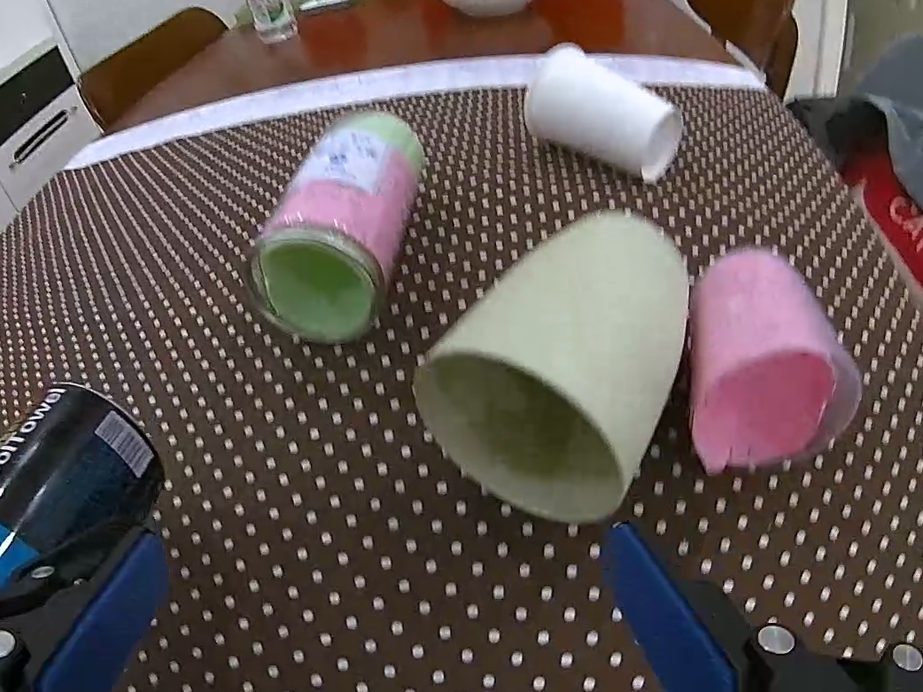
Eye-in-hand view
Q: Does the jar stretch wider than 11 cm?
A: no
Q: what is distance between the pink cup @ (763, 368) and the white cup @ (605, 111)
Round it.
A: 21 cm
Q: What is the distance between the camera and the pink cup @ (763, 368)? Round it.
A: 15 cm
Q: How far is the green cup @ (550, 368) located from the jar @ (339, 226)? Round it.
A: 13 cm
